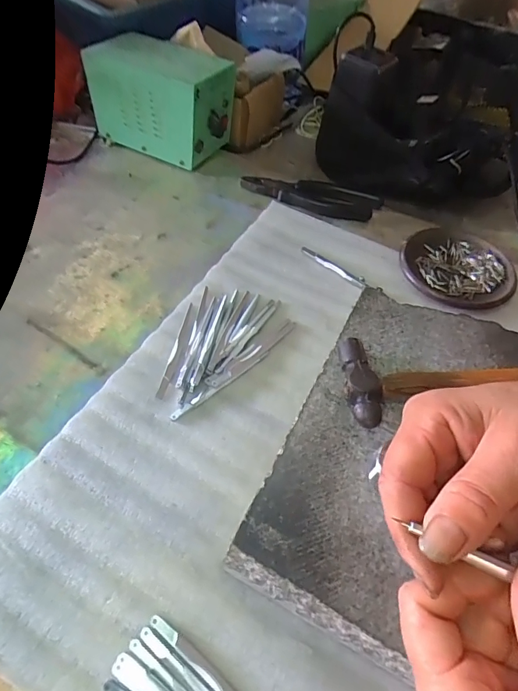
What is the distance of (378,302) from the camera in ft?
1.12

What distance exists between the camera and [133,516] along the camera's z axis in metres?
0.29

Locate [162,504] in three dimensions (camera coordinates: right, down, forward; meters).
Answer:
(-0.068, 0.113, 0.297)

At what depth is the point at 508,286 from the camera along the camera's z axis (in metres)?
0.41

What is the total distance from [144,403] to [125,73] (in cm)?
39.8

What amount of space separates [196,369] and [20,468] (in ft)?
0.49

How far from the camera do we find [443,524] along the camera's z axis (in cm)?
16.4

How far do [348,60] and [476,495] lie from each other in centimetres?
50.7

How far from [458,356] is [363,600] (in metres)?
0.18

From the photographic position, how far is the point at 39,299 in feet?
1.32

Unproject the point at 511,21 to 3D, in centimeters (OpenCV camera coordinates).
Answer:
(43.9, -56.2, 72.9)

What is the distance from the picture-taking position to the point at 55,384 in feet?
1.16

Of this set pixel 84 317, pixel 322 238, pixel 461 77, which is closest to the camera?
pixel 84 317

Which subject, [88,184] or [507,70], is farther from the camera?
[507,70]

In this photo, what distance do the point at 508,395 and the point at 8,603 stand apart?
1.016ft

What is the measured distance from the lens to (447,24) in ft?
2.25

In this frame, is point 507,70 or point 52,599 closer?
point 52,599

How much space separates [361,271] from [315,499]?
261mm

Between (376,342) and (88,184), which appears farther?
(88,184)

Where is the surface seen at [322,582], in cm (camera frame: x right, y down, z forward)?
(3.4, 12.8, 22.6)

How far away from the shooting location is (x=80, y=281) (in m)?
0.42

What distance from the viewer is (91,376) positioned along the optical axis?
1.178 feet

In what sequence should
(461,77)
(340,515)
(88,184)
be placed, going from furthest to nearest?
(461,77) > (88,184) > (340,515)
